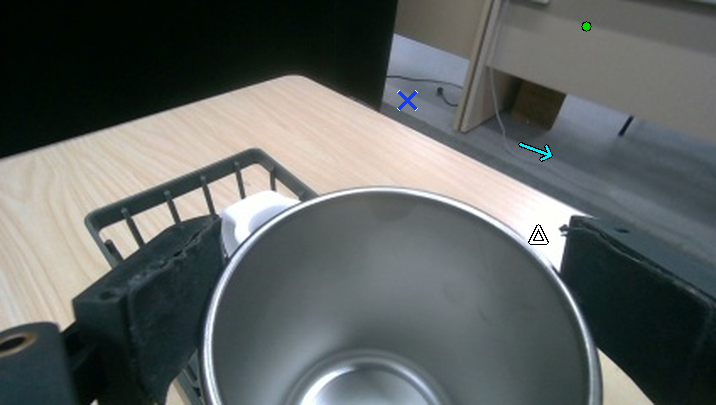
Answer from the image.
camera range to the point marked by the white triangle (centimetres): 32
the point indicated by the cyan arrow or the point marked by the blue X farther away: point marked by the blue X
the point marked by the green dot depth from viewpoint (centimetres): 124
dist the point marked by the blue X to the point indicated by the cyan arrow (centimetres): 78
